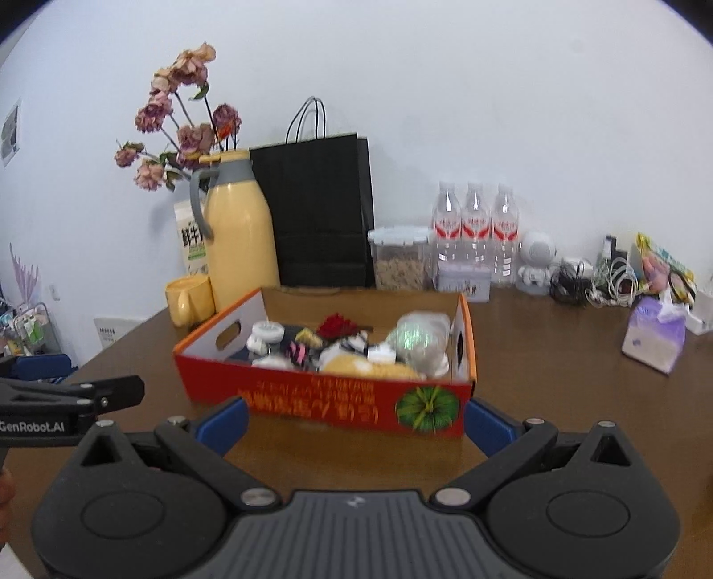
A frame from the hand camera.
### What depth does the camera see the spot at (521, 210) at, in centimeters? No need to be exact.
Roughly 64 cm

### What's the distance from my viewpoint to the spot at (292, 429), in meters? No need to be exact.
Roughly 0.33 m

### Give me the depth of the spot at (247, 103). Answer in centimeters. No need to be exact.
Roughly 66 cm

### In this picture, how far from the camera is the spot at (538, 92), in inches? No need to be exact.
Roughly 20 in

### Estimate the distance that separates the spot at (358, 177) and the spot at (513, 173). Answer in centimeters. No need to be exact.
Roughly 34 cm

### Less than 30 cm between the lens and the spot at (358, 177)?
No

